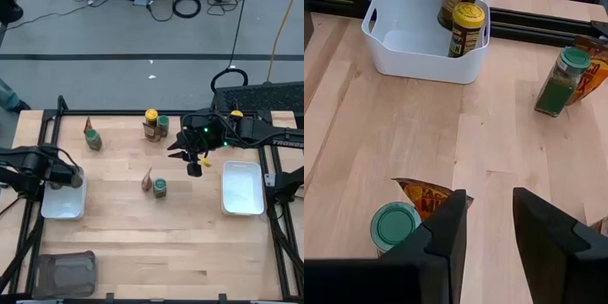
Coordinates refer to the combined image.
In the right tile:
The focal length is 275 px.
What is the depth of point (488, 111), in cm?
45.5
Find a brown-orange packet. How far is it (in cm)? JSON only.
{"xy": [426, 196], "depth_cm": 30.0}
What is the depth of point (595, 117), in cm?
47.5
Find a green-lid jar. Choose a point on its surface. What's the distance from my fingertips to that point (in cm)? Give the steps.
Where the fingertips would meet: pixel (486, 198), depth ≈ 10.9 cm
Green-lid jar: pixel (397, 228), depth ≈ 23.7 cm
Forward = object depth − fingertip depth = 23.7 − 10.9 = 12.8 cm
Right of the fingertips ≈ -6.5 cm
Down from the fingertips ≈ 4.7 cm
Straight-line distance = √(forward² + right² + down²) = √(12.8² + (-6.5)² + 4.7²) = 15.1 cm
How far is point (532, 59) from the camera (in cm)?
53.8
